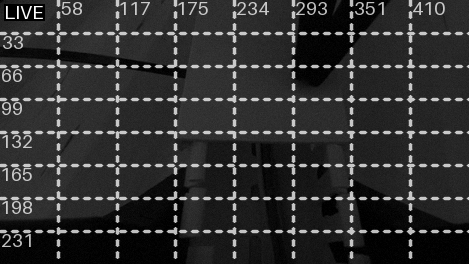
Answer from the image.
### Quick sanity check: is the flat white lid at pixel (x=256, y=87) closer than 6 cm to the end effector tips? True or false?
True.

